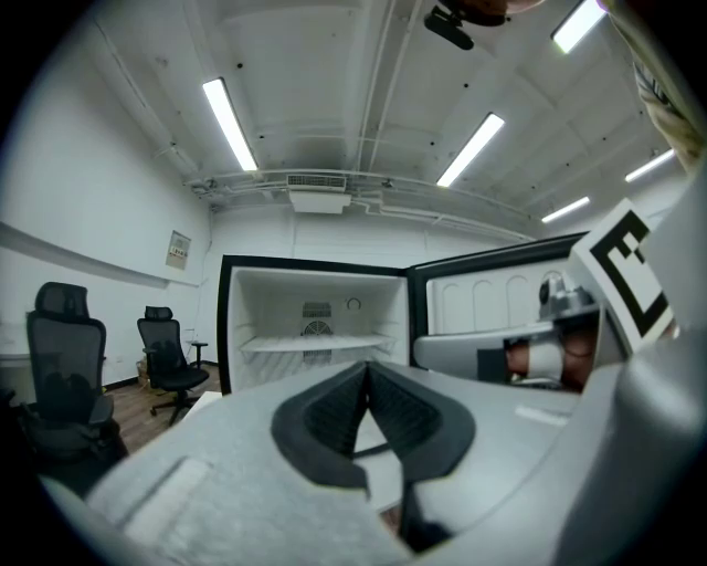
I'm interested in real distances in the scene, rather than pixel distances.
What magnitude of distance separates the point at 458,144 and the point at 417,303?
3.17 meters

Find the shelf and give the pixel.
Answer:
(315, 343)

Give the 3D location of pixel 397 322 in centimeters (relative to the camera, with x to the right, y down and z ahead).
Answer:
(9.7, 10.5, 40.8)

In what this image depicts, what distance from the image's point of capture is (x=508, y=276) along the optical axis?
22.6cm

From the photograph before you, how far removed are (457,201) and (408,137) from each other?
1807 millimetres

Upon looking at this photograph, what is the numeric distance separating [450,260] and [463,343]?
25.0 cm

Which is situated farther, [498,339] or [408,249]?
[408,249]

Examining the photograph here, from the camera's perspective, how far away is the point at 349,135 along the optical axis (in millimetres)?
1923

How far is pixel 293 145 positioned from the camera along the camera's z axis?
2071mm

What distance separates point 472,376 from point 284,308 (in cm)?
49.0

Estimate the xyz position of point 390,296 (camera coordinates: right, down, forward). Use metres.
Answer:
(0.086, 0.043, 0.445)

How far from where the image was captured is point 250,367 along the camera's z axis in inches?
13.01

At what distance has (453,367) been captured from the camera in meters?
0.10

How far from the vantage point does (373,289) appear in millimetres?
476

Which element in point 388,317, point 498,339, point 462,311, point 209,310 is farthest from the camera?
point 209,310

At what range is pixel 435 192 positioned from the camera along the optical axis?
9.562ft

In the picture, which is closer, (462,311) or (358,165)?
(462,311)

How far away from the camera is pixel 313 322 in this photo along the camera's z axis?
495 mm
